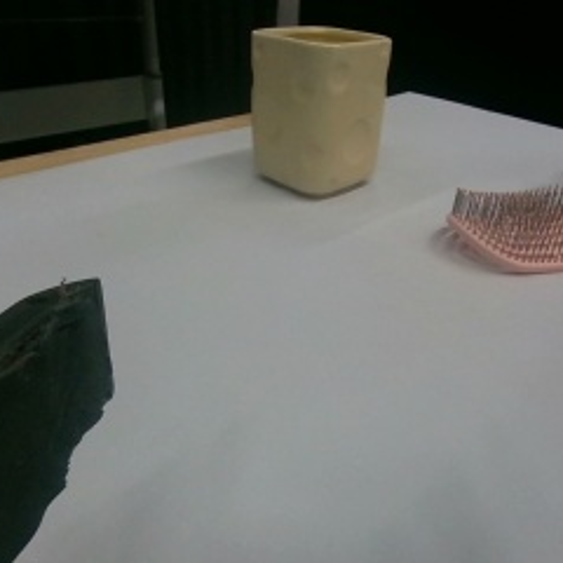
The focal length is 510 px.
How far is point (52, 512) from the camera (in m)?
0.165
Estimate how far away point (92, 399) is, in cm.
8.3
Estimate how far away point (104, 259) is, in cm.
30.0
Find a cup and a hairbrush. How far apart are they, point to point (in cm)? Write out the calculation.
Cup: pixel (320, 64), depth ≈ 33.4 cm
Hairbrush: pixel (545, 228), depth ≈ 32.1 cm
Gap across the image ≈ 17.9 cm
Depth gap = 33.4 − 32.1 = 1.3 cm
Distance = √(gap across the image² + depth gap²) = √(17.9² + 1.3²) = 17.9 cm
